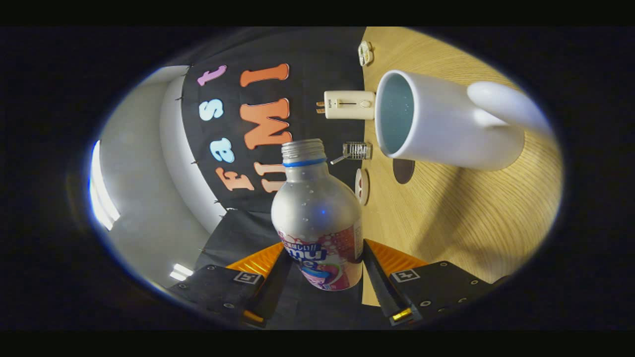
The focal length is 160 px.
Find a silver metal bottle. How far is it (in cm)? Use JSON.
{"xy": [316, 209], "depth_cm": 9.5}
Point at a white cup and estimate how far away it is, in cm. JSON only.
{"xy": [417, 127], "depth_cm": 6.0}
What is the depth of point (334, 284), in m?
0.120
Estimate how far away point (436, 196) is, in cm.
15.7
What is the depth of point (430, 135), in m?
0.061
